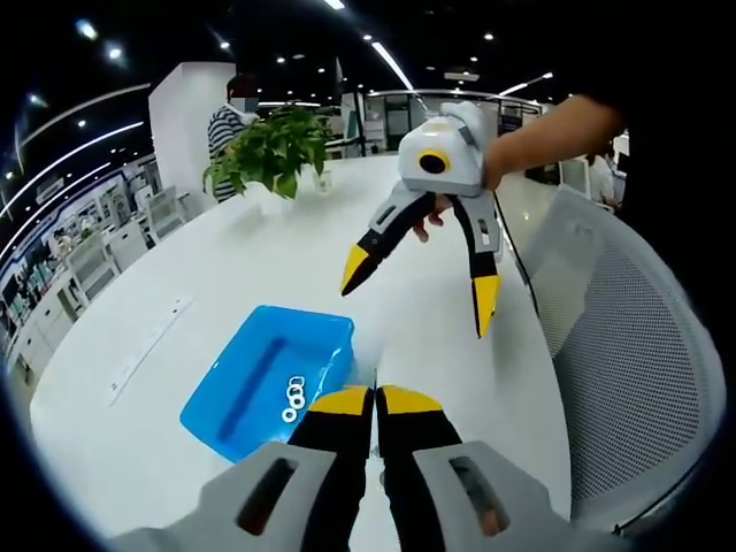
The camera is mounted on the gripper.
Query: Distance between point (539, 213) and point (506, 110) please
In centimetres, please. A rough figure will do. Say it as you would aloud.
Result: three hundred sixty centimetres
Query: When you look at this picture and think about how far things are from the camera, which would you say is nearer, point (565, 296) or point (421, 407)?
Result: point (421, 407)
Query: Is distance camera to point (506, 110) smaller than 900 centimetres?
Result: yes
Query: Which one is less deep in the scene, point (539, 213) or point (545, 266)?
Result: point (545, 266)
